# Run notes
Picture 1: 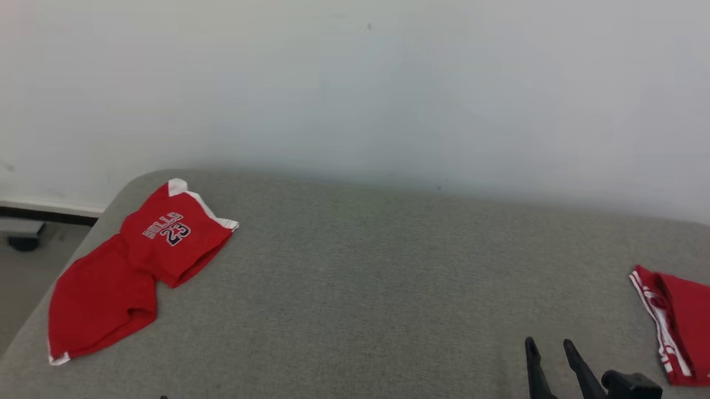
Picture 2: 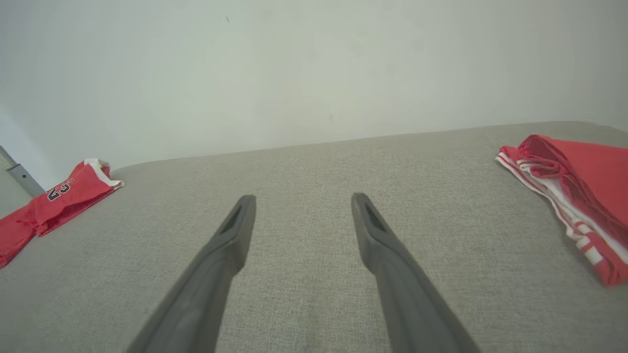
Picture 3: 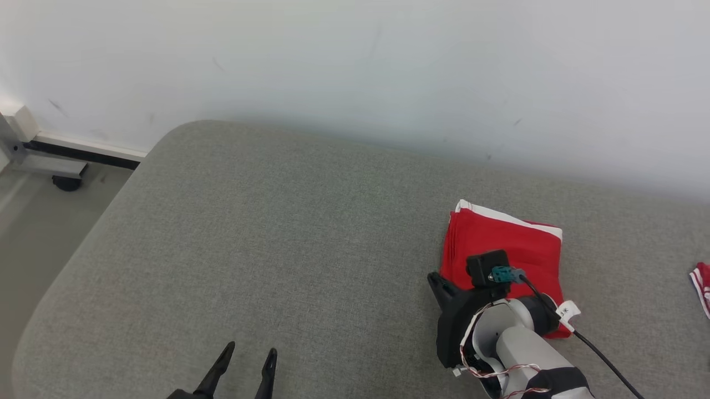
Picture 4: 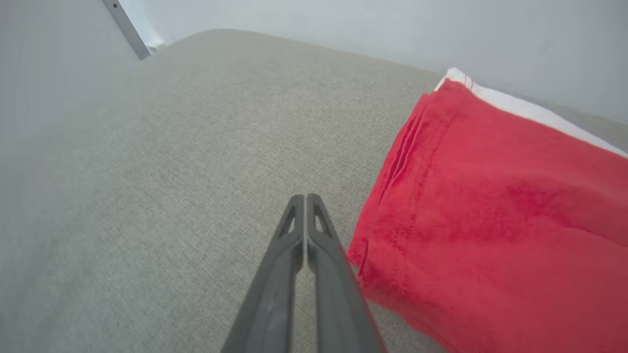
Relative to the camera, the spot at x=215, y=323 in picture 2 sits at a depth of 6.7 centimeters.
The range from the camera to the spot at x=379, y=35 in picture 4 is 44.3 centimeters.
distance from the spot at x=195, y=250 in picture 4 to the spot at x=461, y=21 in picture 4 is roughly 47.9 centimeters
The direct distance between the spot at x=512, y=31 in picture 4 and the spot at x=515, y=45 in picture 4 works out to 2.1 centimeters.
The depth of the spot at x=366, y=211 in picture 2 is 9.9 centimeters.
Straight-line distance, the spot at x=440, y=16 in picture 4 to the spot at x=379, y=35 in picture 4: 10.9 centimeters.
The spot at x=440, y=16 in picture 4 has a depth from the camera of 36.9 centimeters.
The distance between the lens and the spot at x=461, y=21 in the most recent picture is 35.8 centimeters.
